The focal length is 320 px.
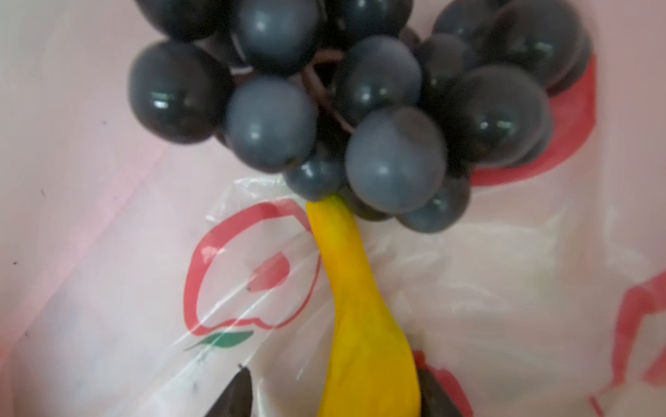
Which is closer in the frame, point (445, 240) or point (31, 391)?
point (445, 240)

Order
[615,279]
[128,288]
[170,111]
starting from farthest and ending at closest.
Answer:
[128,288] → [615,279] → [170,111]

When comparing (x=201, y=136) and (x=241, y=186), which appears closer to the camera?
(x=201, y=136)

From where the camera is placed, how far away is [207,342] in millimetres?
109

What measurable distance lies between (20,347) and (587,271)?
0.198m

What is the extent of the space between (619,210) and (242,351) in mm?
121

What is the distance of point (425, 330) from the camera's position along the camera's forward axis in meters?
0.098

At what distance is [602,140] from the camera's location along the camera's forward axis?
89 millimetres

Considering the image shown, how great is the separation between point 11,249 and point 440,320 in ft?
0.522

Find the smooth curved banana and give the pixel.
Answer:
(357, 325)

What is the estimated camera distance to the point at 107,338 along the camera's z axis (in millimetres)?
115

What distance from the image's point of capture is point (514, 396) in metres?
0.095

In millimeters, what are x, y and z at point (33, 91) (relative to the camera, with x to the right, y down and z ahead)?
(-113, -41, 118)

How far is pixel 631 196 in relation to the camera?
0.289ft

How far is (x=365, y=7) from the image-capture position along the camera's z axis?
0.228 feet

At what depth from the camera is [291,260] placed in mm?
104

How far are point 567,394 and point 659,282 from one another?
3.9cm

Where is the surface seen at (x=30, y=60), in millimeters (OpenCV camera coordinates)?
(-114, -52, 118)
